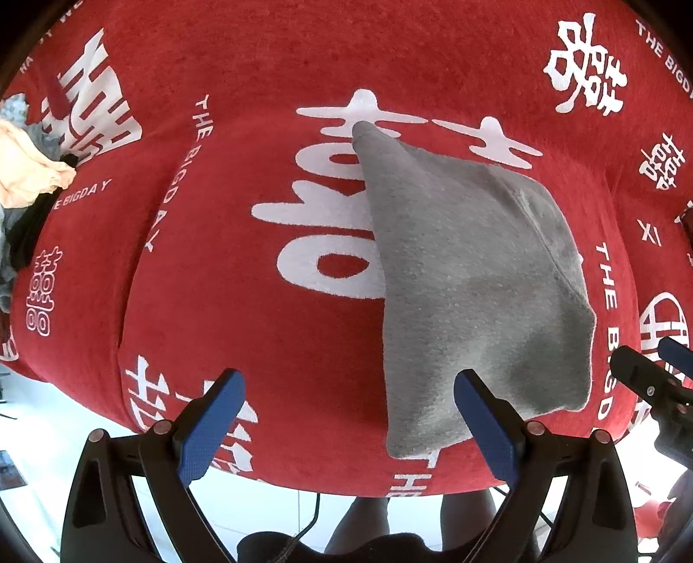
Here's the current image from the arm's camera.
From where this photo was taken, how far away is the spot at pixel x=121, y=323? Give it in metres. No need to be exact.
Estimated at 0.26 metres.

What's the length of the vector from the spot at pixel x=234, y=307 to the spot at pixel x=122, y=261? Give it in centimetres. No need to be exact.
Approximately 22 centimetres.

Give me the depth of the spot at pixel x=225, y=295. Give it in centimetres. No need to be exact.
Somewhere near 25 centimetres.

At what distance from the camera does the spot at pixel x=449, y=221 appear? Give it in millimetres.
It's 185 millimetres away.

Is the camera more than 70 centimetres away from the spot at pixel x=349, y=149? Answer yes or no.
no

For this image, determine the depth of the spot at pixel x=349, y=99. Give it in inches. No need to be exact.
Around 13 inches.

